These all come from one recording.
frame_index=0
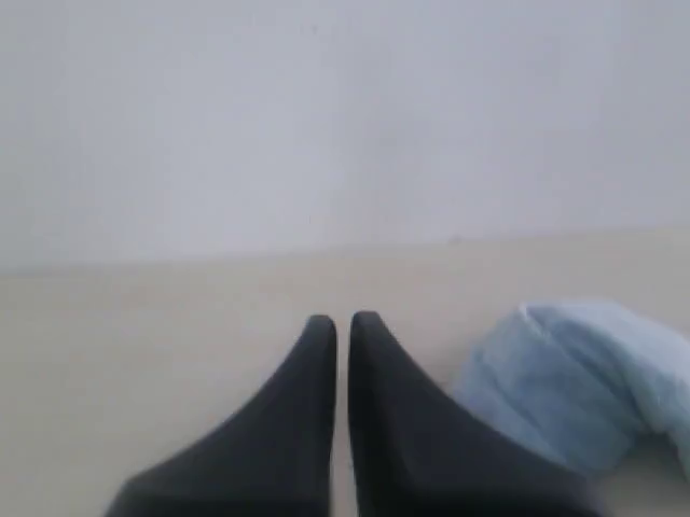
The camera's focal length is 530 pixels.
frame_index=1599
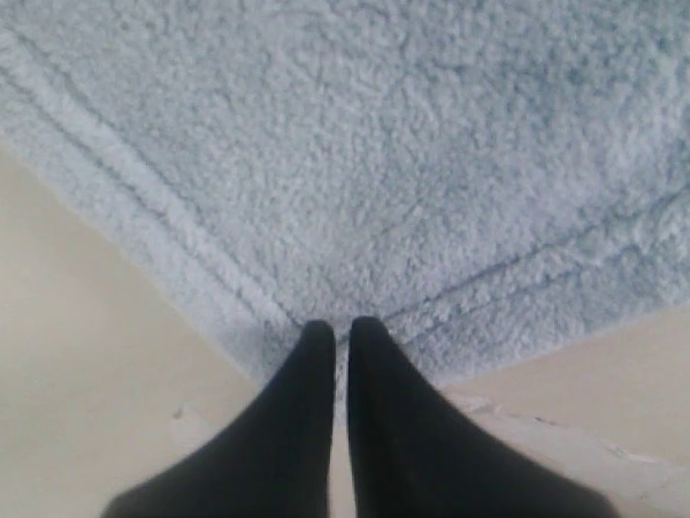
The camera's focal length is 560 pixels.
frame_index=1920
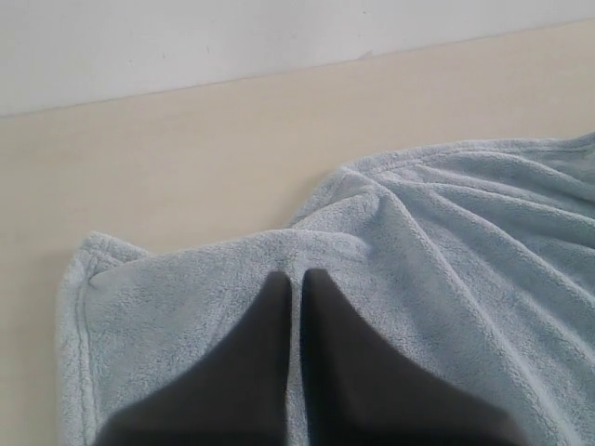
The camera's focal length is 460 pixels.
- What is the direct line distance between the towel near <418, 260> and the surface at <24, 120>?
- 462 mm.
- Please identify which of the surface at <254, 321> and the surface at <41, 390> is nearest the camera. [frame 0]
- The surface at <41, 390>.
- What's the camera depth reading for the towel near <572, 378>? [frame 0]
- 444 mm.
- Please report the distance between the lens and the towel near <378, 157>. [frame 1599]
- 104 mm.
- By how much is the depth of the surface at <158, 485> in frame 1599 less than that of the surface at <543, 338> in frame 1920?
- 276 mm.
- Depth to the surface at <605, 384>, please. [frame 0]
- 434 mm.
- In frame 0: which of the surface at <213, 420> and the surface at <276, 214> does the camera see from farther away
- The surface at <276, 214>.
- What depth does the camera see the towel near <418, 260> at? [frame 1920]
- 383 mm.
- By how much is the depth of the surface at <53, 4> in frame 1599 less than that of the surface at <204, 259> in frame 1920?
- 281 mm.
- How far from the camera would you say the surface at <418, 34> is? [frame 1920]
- 632 mm.
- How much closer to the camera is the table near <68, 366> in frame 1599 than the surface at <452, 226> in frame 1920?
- 249 mm.
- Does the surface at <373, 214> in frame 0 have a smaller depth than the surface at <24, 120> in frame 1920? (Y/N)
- N.
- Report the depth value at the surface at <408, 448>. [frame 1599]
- 69 mm.
